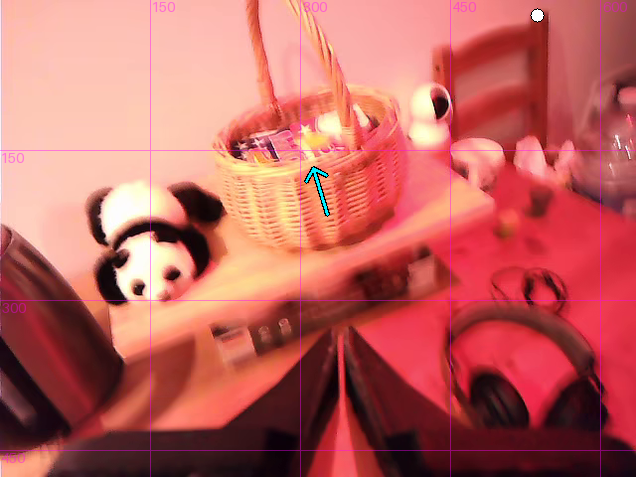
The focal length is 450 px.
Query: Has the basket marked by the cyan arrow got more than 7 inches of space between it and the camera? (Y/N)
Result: Y.
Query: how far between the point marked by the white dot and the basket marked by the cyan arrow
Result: 36.5 inches.
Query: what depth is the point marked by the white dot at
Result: 41.3 inches.
